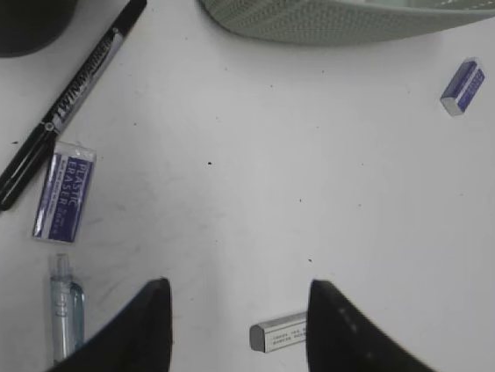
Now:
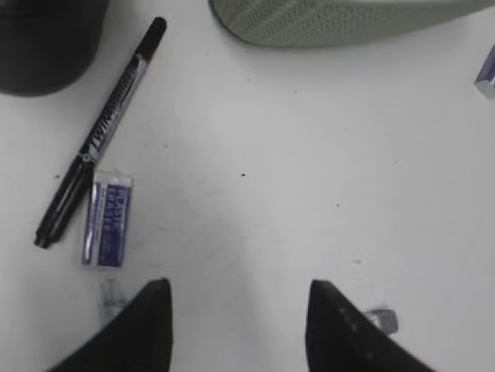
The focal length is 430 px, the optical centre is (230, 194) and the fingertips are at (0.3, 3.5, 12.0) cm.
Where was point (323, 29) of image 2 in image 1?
[305, 26]
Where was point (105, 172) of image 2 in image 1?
[67, 144]
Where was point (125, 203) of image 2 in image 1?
[86, 178]
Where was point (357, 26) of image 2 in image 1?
[338, 28]
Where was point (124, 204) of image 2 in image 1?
[84, 179]
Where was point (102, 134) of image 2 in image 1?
[68, 104]
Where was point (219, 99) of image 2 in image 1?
[195, 85]
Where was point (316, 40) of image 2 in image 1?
[297, 36]
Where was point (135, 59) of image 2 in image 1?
[111, 33]
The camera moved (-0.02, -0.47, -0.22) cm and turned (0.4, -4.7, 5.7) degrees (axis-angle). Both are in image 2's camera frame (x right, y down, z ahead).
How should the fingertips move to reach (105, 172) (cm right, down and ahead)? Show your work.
In image 1: (67, 144)
Lens distortion: small
With the camera's turn undone = (67, 144) rotated by (-0.4, 4.7, -5.7) degrees = (102, 163)
Parallax in y = 163 − 172 = -9 px, too small to triangulate
Estimated depth ≈ 22.9 cm
Right of the camera = (x − centre x) × depth / focal length = (105 − 230) × 22.9 / 430 = -6.7 cm
Down from the camera = (y − centre y) × depth / focal length = (172 − 194) × 22.9 / 430 = -1.2 cm
From the fingertips = (right, down, depth) − fingertips = (-6.7, -1.2, 22.9) − (0.3, 3.5, 12.0) = (-7.0, -4.7, 10.9) cm
If I closed now, would that point be between the fingertips? no
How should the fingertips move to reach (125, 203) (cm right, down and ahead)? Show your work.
In image 1: (86, 178)
Lens distortion: small
With the camera's turn undone = (86, 178) rotated by (-0.4, 4.7, -5.7) degrees = (124, 194)
Parallax in y = 194 − 203 = -9 px, too small to triangulate
Estimated depth ≈ 23.1 cm
Right of the camera = (x − centre x) × depth / focal length = (125 − 230) × 23.1 / 430 = -5.6 cm
Down from the camera = (y − centre y) × depth / focal length = (203 − 194) × 23.1 / 430 = 0.5 cm
From the fingertips = (right, down, depth) − fingertips = (-5.6, 0.5, 23.1) − (0.3, 3.5, 12.0) = (-5.9, -3.0, 11.1) cm
If I closed now, would that point be between the fingertips? no
